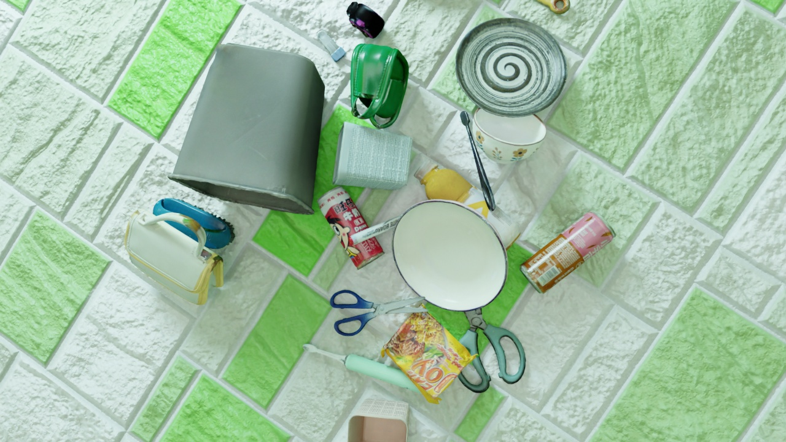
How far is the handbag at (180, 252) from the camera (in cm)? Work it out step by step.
Opposite edges: (128, 221), (223, 283)
Real size: about 18.0 cm
Size in pixels = sqrt((223 - 128)^2 + (283 - 221)^2) = 113 px
Focal length: about 560 px
Distance from the camera = focal length * real size / size in pixels = 560 * 18.0 / 113 = 89.2 cm
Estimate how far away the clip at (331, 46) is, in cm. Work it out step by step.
Opposite edges: (319, 31), (341, 58)
Real size: about 5.9 cm
Size in pixels = sqrt((341 - 319)^2 + (58 - 31)^2) = 35 px
Distance from the camera = focal length * real size / size in pixels = 560 * 5.9 / 35 = 94.4 cm
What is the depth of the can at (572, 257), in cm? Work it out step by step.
Opposite edges: (529, 281), (604, 222)
Real size: about 15.1 cm
Size in pixels = sqrt((604 - 529)^2 + (281 - 222)^2) = 95 px
Distance from the camera = focal length * real size / size in pixels = 560 * 15.1 / 95 = 89.0 cm
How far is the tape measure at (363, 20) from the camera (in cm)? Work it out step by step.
Opposite edges: (348, 6), (380, 32)
Real size: about 6.8 cm
Size in pixels = sqrt((380 - 348)^2 + (32 - 6)^2) = 41 px
Distance from the camera = focal length * real size / size in pixels = 560 * 6.8 / 41 = 92.9 cm
